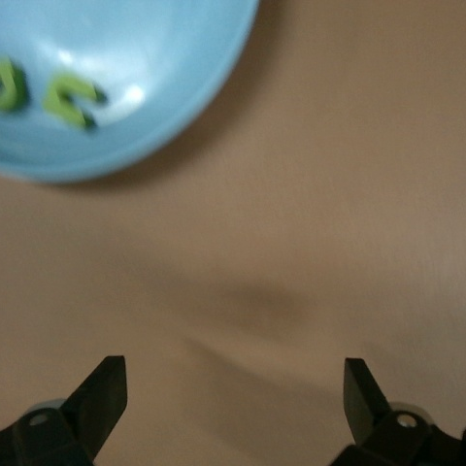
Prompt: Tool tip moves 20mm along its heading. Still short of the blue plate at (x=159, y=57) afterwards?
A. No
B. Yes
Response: B. Yes

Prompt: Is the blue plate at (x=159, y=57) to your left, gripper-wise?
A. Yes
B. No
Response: A. Yes

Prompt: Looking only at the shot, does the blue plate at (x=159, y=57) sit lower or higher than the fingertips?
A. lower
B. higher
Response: B. higher

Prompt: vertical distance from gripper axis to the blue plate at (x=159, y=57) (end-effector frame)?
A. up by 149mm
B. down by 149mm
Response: A. up by 149mm

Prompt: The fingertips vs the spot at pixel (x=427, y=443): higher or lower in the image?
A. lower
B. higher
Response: B. higher

